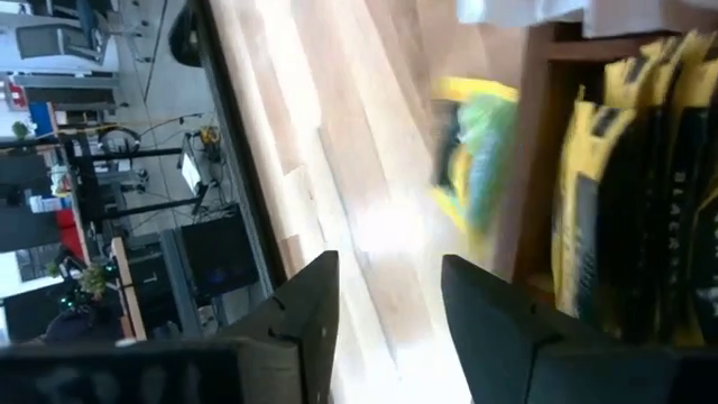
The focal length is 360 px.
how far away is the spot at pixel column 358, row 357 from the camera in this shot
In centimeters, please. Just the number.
29.4

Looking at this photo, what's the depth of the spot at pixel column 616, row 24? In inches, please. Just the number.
3.0

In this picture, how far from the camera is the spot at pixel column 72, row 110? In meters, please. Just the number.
4.618

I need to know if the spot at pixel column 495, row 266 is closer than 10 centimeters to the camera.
No

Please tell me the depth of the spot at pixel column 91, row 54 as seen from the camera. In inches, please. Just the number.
157.8

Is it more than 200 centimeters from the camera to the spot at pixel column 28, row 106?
Yes

